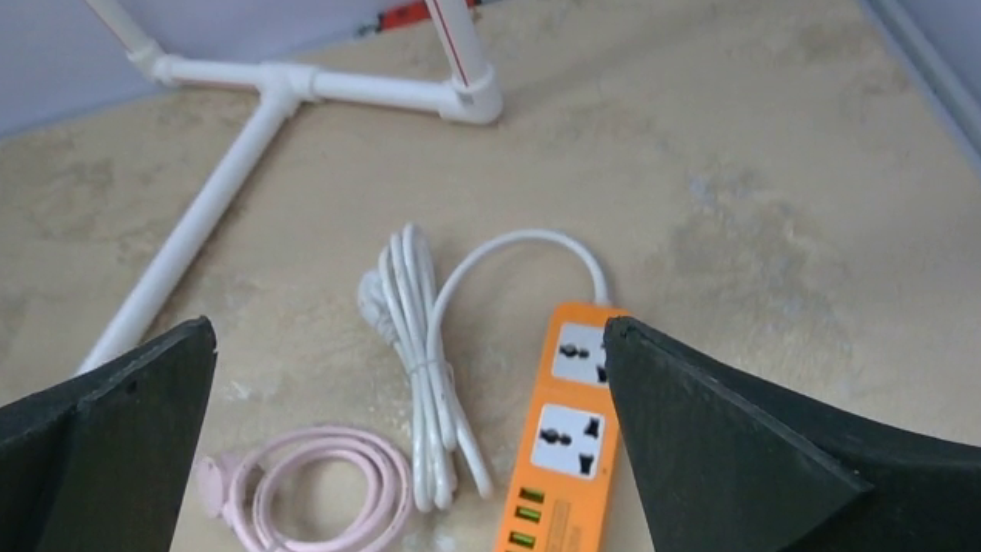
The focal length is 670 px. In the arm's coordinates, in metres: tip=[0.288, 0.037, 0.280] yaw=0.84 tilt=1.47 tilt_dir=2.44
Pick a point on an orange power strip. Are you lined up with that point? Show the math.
Orange power strip: at (562, 438)
Where the gripper would land if it went straight down: (565, 532)
Error right in the image: about 0.004 m
Error up in the image: about 0.047 m
Image right, in the arm's axes = (cos(yaw), sin(yaw)) = (cos(0.84), sin(0.84)) = (0.667, 0.745)
Image up, in the arm's axes = (-sin(yaw), cos(yaw)) = (-0.745, 0.667)
Move = error right * image right + error up * image up = 0.004 * (0.667, 0.745) + 0.047 * (-0.745, 0.667) = (-0.032, 0.034) m
Target = tip + move = (0.288, 0.037) + (-0.032, 0.034) = (0.256, 0.071) m
Distance to move = sqrt((-0.032)^2 + 0.034^2) = 0.047 m
Lined up (within 0.02 m)? 0.047 >= 0.02, so no
